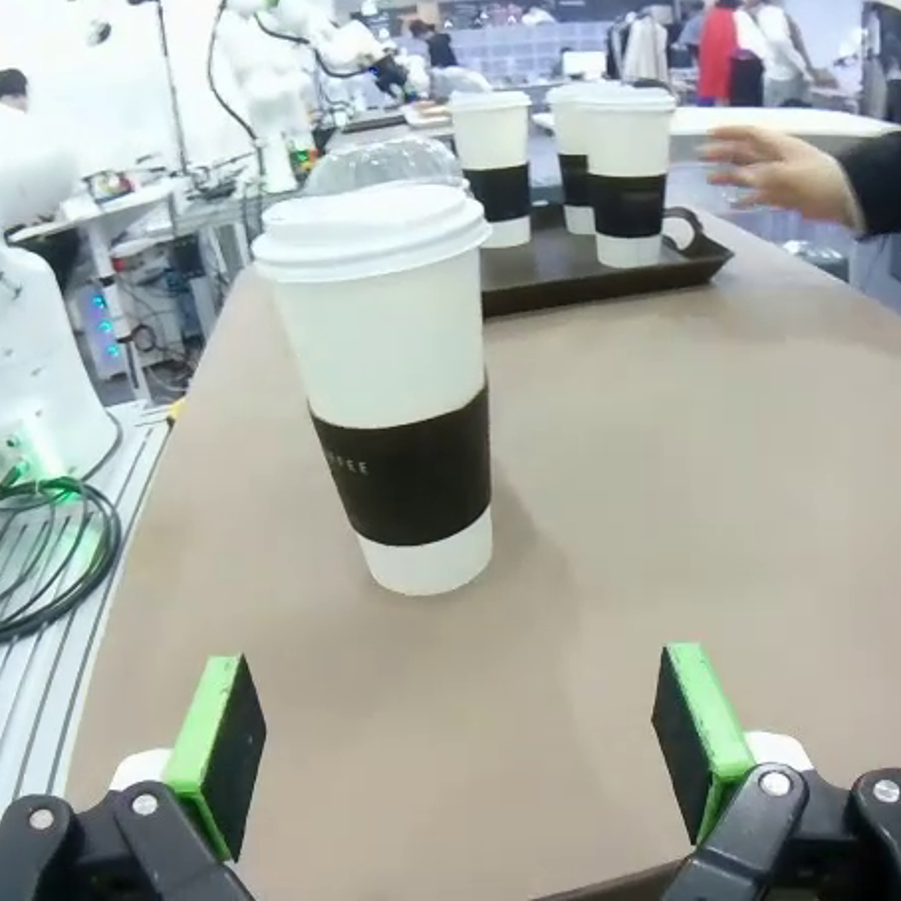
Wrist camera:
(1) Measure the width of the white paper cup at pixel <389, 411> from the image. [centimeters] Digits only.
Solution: 7.2
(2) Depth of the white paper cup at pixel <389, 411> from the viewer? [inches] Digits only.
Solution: 10.2
